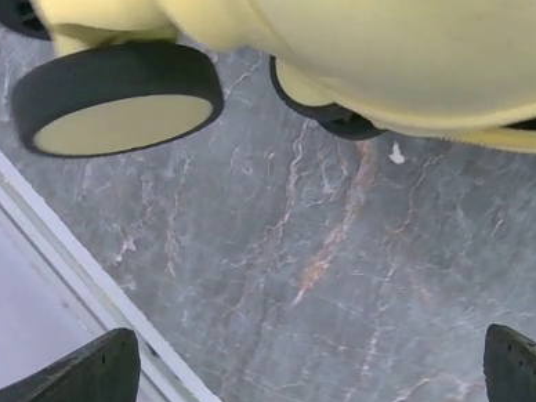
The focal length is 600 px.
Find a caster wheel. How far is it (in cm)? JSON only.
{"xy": [115, 100], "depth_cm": 14.3}
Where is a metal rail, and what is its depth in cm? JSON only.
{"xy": [178, 381], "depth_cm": 38.1}
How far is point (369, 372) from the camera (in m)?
0.332
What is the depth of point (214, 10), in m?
0.120
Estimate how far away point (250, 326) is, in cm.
35.4
